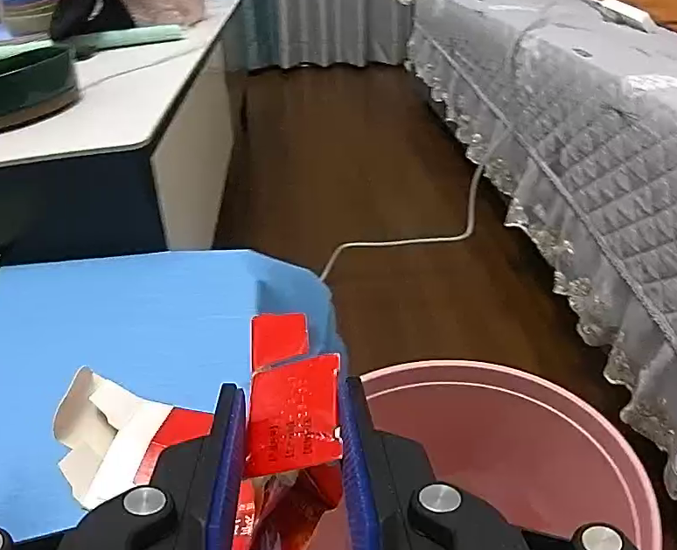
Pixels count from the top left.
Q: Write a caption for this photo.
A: A gripper holds torn packaging beside a round bin in a bedroom.
Q: How far would I have to move to get from the spot @ column 290, row 423 to the pink bin @ column 596, row 449 in a straight line?
A: ~291 mm
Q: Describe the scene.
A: A black gripper with blue pads holds a piece of red packaging next to a blue surface and a pink bin. Behind them, a pale cable runs across a dark wooden floor to a bed with a grey quilted, lace-edged cover. A white-topped cabinet stands on the left, and curtains hang at the far end.
Q: Check which of the pink bin @ column 596, row 449 and the spot @ column 290, row 423 is farther from the camera.
A: the pink bin
Q: Which is at a greater distance from the camera, the surface at column 530, row 148 or the surface at column 383, row 238?
A: the surface at column 383, row 238
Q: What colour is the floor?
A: Dark brown
Q: Estimate the real-world distance between the surface at column 512, row 20 and the surface at column 287, row 536.
A: ~1011 mm
